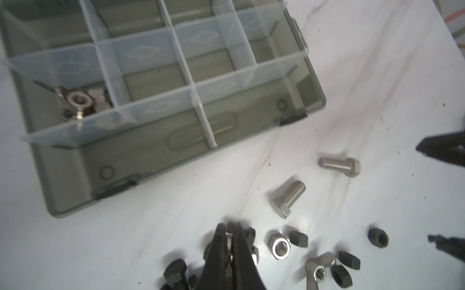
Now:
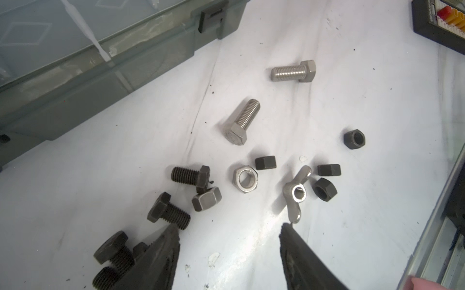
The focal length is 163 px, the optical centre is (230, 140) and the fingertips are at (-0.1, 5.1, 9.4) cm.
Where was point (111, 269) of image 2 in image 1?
[171, 287]
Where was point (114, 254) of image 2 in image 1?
[179, 280]
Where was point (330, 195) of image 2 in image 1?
[346, 284]
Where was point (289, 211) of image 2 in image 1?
[308, 285]
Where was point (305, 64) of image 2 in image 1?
[351, 162]
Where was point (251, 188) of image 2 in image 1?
[282, 256]
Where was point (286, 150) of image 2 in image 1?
[317, 229]
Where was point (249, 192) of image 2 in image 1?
[280, 259]
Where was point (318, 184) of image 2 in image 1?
[336, 270]
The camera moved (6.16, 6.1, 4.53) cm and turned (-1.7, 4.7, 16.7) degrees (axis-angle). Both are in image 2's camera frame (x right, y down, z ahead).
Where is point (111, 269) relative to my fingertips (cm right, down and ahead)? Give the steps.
Same point in image 1: (171, 287)
Lens distortion: small
With the camera's turn undone = (171, 287) rotated by (1.7, -4.7, -16.7) degrees = (202, 294)
Shift in x = 202 − 111 = 91 px
Pixels from centre = 202 − 230 = -28 px
Depth = (focal length × move right − pixels from centre × move ahead) ÷ shift = (163 × 6.16 − (-28) × 4.53) ÷ 91 = (1004.08 − (-126.84)) ÷ 91 = 1130.92 ÷ 91 = 12.4 cm
Right of the camera ≈ -9.1 cm
Down from the camera ≈ 9.2 cm
From the fingertips = (right, down, depth) − fingertips = (-9.1, 9.2, 12.4) − (-0.1, 5.1, 9.4) = (-9.0, 4.1, 3.0) cm
Is that point where the fingertips would close? no
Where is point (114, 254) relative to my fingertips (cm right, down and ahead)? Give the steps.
Same point in image 1: (179, 280)
Lens distortion: small
With the camera's turn undone = (179, 280) rotated by (1.7, -4.7, -16.7) degrees = (208, 285)
Shift in x = 208 − 114 = 94 px
Pixels from centre = 208 − 230 = -22 px
Depth = (focal length × move right − pixels from centre × move ahead) ÷ shift = (163 × 6.16 − (-22) × 4.53) ÷ 94 = (1004.08 − (-99.66)) ÷ 94 = 1103.74 ÷ 94 = 11.7 cm
Right of the camera ≈ -8.3 cm
Down from the camera ≈ 7.6 cm
From the fingertips = (right, down, depth) − fingertips = (-8.3, 7.6, 11.7) − (-0.1, 5.1, 9.4) = (-8.2, 2.5, 2.3) cm
Is that point where the fingertips would close? no
